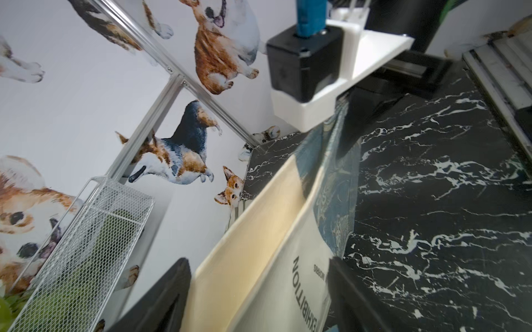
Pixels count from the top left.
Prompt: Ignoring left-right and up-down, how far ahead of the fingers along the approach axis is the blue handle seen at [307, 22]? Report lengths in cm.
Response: 4.3

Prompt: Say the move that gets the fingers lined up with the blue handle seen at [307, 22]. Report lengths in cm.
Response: right 2.2, up 10.3

